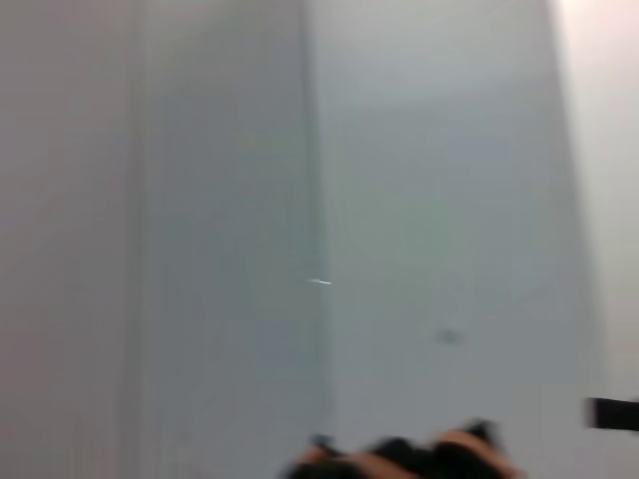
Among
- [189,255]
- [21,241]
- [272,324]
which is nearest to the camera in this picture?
[21,241]

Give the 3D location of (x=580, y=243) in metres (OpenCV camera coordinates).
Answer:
(0.347, 0.002, 0.795)

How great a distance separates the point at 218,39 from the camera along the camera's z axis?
771mm

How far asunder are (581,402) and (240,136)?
54.7 centimetres

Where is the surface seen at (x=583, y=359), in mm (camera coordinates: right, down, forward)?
(343, 149, 778)

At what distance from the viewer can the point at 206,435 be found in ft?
2.183

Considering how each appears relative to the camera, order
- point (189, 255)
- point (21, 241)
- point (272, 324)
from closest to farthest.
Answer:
point (21, 241), point (189, 255), point (272, 324)

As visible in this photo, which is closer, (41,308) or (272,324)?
(41,308)

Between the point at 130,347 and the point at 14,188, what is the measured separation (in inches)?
7.32

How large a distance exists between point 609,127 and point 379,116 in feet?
1.339

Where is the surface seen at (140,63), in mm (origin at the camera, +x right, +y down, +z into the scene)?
(-191, -199, 679)

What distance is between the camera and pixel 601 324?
0.776 metres

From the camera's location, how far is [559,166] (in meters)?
0.818

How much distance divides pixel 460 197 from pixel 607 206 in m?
0.318

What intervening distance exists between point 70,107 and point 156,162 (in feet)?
0.342

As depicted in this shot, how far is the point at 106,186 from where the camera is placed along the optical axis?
0.622 metres

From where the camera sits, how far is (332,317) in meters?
0.889

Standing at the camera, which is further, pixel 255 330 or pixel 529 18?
pixel 529 18

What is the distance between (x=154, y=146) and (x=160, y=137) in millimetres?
15

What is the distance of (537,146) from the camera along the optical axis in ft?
2.729

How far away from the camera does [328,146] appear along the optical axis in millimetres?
946

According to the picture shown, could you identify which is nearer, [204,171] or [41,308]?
[41,308]

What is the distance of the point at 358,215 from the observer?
91.1 cm
